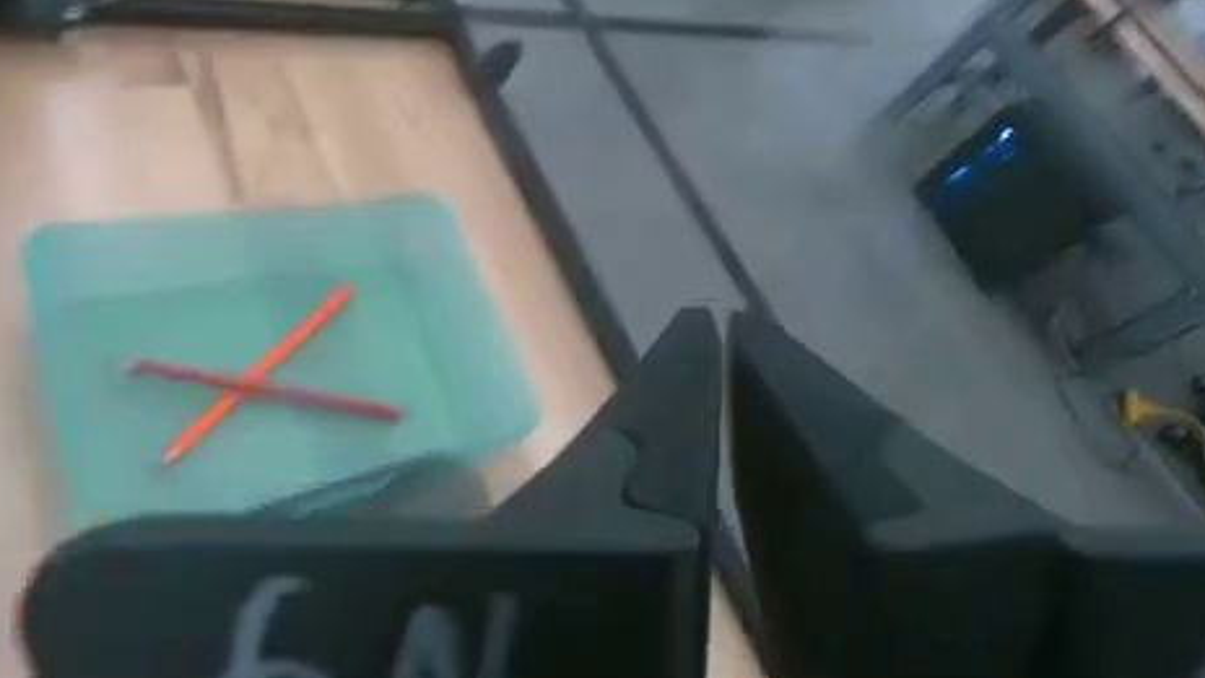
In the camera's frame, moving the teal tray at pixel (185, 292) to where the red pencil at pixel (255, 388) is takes 0.05 meters to the right, 0.06 meters down and 0.01 meters back.
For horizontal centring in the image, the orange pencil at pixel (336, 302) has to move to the right.
